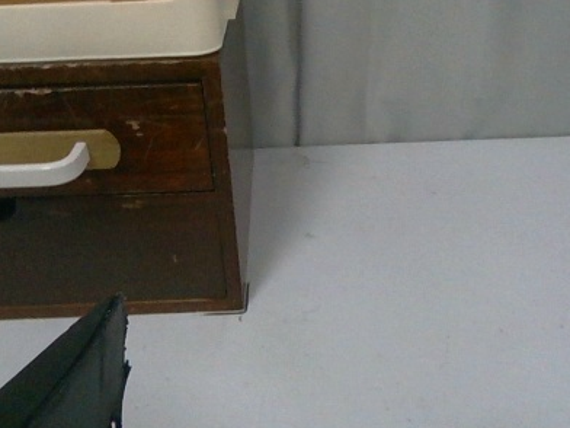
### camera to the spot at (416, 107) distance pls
Approximately 68.4 cm.

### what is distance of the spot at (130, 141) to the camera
Approximately 38.8 cm.

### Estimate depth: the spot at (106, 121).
Approximately 37.9 cm.

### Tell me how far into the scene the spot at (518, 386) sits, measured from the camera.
Approximately 42.4 cm.

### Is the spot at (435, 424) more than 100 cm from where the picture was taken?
No.

